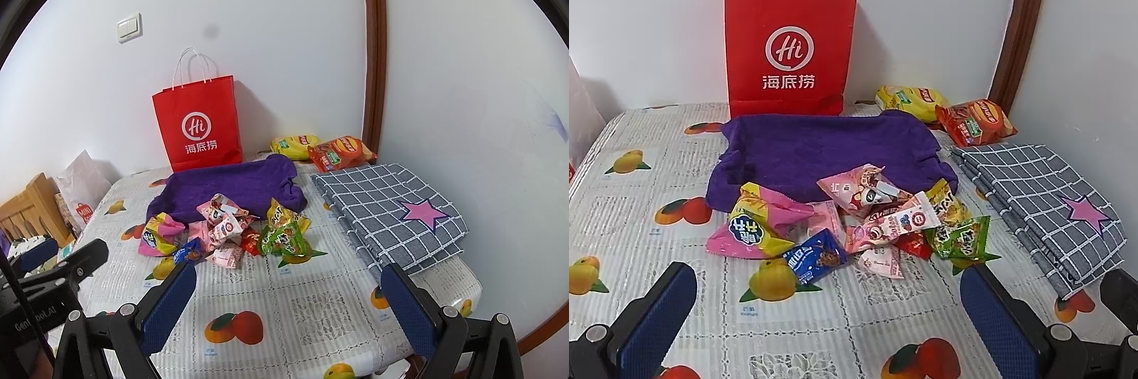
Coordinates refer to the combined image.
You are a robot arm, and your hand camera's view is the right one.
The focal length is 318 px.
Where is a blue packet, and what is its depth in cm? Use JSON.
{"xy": [814, 260], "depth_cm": 33.4}
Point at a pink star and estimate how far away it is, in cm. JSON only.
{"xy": [1087, 214], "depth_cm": 41.0}
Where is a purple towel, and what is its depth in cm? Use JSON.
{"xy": [830, 152], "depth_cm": 53.5}
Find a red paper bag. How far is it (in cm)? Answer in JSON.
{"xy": [789, 48], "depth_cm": 52.1}
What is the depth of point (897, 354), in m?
0.265
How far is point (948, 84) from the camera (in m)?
0.767
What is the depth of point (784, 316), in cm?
29.0
